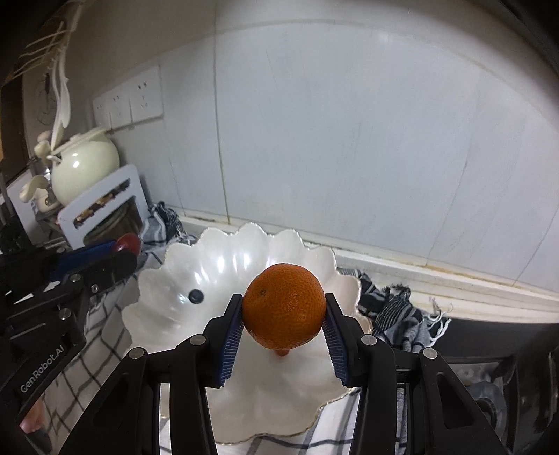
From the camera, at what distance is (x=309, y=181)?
27.6 centimetres

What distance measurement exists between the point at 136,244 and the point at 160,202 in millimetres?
307

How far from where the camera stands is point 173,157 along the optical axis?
0.31 m

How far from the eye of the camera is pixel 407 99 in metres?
0.17

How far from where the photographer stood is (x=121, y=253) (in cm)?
10.4

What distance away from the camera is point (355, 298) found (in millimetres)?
233

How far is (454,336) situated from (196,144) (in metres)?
0.49

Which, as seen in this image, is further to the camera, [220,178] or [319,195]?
[220,178]

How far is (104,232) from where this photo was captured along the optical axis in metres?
0.29

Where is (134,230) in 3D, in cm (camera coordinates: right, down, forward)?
(-30.3, -2.2, 36.5)

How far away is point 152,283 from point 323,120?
0.29m

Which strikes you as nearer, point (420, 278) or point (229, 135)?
point (229, 135)

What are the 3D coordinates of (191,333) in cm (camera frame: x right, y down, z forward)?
(-11.8, 11.9, 24.3)

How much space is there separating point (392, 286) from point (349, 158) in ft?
0.69

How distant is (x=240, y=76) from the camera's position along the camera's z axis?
20.6 centimetres

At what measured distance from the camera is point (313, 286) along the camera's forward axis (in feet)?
0.33

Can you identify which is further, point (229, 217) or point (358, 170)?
point (229, 217)
